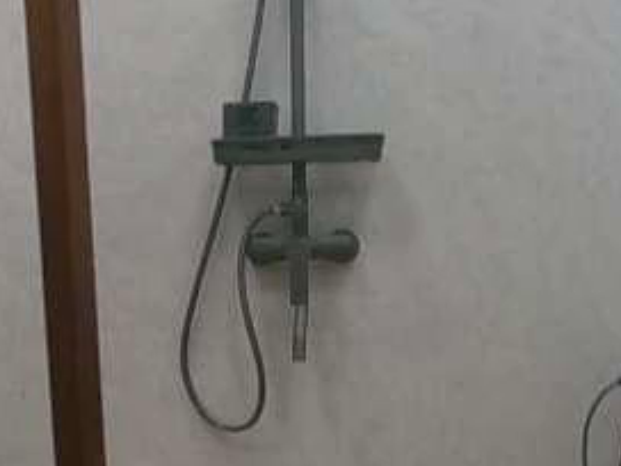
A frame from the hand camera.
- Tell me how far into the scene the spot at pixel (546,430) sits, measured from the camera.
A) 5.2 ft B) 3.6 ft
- A)
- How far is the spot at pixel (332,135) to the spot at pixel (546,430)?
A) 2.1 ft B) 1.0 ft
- A)
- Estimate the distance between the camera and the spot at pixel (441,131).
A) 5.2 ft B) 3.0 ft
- A)
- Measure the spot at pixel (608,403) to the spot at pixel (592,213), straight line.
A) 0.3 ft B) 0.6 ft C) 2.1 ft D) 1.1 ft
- D)
